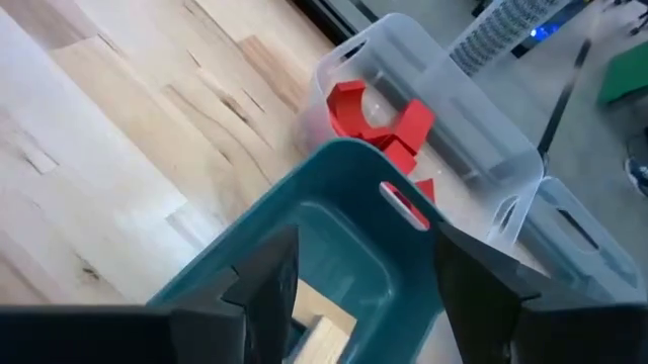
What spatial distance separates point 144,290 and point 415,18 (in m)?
2.29

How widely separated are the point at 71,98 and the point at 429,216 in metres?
0.27

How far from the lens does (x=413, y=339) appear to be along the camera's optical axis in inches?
8.79

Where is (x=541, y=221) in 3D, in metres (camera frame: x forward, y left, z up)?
(0.323, -0.211, -0.038)

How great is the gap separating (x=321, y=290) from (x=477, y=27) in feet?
4.05

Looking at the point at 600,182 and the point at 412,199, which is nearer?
the point at 412,199

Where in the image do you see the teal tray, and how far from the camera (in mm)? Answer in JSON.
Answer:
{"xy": [334, 162], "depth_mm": 231}

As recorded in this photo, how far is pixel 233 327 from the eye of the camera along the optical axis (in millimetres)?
58

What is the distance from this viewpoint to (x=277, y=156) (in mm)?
283

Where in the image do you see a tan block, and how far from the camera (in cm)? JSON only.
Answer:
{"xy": [326, 339], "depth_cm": 21.1}

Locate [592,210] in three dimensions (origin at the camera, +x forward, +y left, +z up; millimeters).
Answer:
(2012, -1636, -167)

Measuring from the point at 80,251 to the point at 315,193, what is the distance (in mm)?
161

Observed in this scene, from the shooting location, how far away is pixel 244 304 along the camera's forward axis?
0.205 feet

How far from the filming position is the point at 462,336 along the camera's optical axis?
3.29 inches

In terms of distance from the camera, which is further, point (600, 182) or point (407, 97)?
point (600, 182)

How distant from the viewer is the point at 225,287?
2.61 inches

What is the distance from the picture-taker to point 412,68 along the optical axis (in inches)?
12.44

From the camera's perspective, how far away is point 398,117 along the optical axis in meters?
0.33
